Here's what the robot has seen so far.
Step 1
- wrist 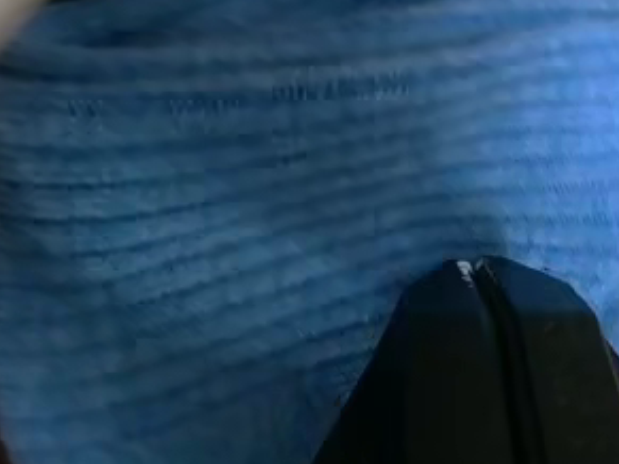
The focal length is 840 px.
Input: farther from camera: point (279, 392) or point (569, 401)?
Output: Point (279, 392)
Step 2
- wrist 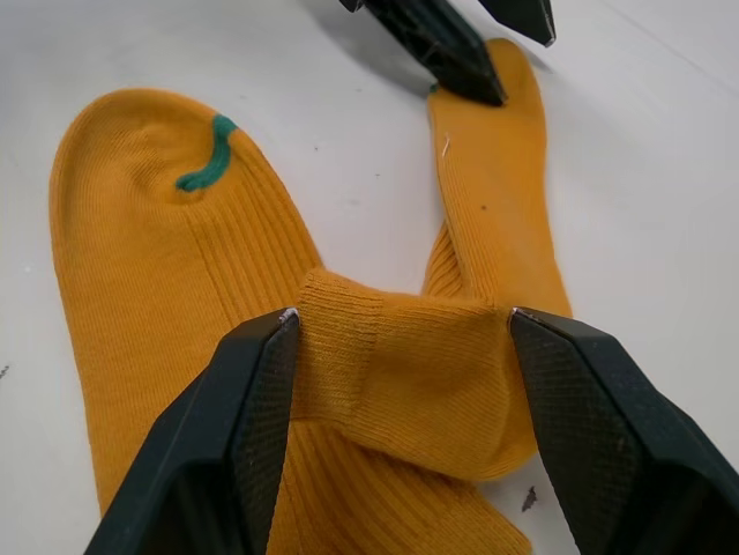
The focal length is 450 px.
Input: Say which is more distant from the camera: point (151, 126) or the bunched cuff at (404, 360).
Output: Point (151, 126)
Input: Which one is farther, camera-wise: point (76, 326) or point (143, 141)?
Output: Point (143, 141)
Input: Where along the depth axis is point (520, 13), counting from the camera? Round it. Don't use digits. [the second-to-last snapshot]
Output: Nine centimetres
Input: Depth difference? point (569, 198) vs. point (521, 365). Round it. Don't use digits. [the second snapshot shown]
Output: Eight centimetres
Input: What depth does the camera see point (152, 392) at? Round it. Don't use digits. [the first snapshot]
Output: Nine centimetres
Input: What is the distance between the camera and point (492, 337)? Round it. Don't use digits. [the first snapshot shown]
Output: Seven centimetres
